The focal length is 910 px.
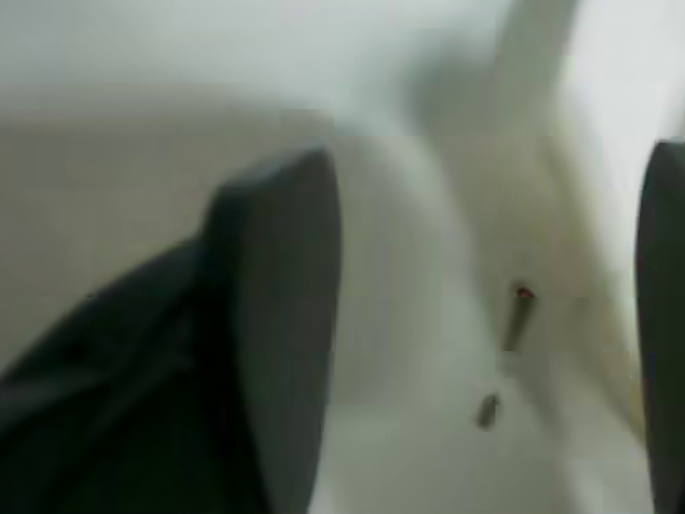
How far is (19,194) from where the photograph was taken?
140 mm

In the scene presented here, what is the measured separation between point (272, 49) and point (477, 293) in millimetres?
48

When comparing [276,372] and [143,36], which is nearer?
[276,372]

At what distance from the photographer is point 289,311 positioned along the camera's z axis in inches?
4.10

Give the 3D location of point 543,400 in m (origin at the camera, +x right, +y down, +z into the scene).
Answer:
(0.030, 0.021, 0.133)

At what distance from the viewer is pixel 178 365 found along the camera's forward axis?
0.09 metres

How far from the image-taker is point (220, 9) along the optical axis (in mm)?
144

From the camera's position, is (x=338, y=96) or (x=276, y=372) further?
(x=338, y=96)

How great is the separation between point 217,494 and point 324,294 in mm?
30

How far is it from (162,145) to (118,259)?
0.02 m

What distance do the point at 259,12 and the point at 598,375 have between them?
7.6 centimetres

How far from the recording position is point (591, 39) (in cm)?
13.8

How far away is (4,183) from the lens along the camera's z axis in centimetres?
14.1

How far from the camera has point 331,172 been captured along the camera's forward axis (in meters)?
0.13

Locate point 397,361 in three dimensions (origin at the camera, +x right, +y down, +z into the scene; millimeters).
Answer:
(9, 15, 135)

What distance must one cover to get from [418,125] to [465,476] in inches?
2.10

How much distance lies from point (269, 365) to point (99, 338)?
0.02 metres

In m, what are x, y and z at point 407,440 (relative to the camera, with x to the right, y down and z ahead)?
(0.010, 0.027, 0.133)

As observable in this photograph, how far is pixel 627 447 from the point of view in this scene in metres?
0.13

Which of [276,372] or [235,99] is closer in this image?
[276,372]

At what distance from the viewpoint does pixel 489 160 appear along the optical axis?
0.14m
